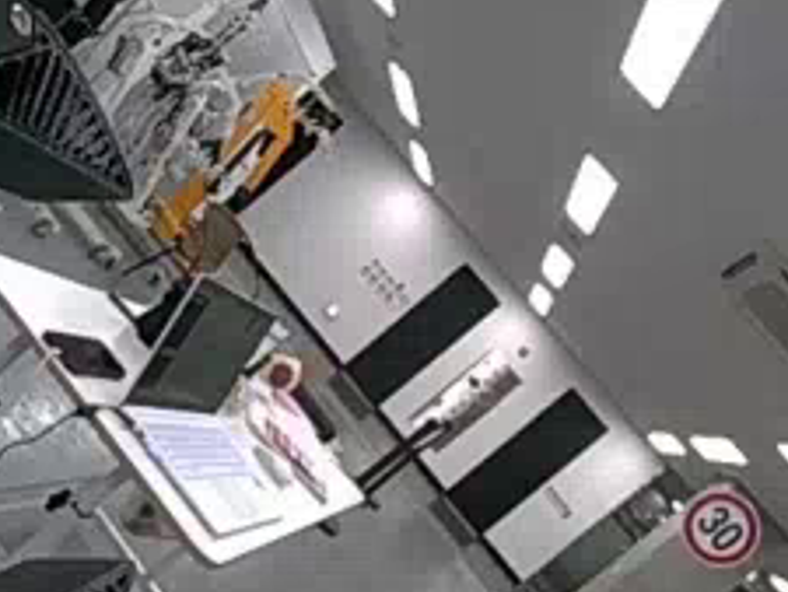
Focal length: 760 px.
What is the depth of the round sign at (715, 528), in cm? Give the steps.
Real size ≈ 43.7 cm
Endpoints: (684, 528), (758, 528)
Apparent size = 758 - 684 = 74 px
Distance from the camera = focal length * real size / apparent size = 760 * 43.7 / 74 = 448.8 cm
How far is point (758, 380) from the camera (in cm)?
505.6
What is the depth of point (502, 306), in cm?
954.6
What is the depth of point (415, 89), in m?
7.270
